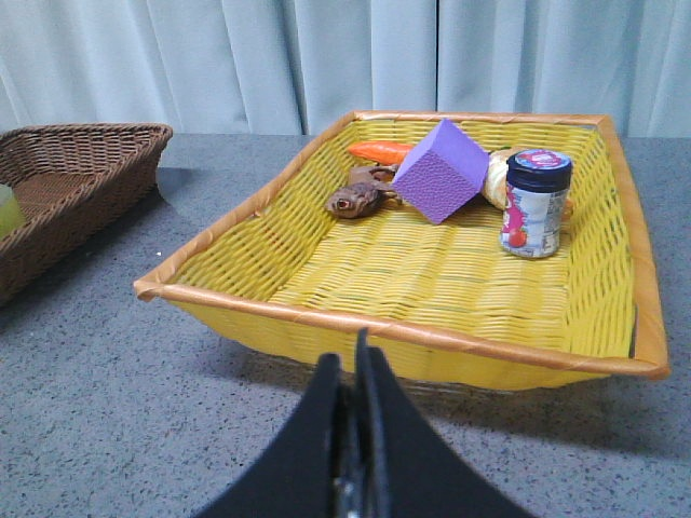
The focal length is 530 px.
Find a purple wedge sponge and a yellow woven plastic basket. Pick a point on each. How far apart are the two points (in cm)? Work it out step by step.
Purple wedge sponge: at (443, 172), depth ≈ 46.4 cm
Yellow woven plastic basket: at (286, 277), depth ≈ 43.7 cm
Gap in the image plane ≈ 16.2 cm
Depth gap = 46.4 - 43.7 = 2.7 cm
Distance = √(gap in the image plane² + depth gap²) = √(16.2² + 2.7²) = 16.4 cm
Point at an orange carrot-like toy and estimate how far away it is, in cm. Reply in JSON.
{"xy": [384, 151], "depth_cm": 56.2}
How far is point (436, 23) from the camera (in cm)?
66.0
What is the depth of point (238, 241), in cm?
41.3
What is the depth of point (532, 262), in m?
0.439
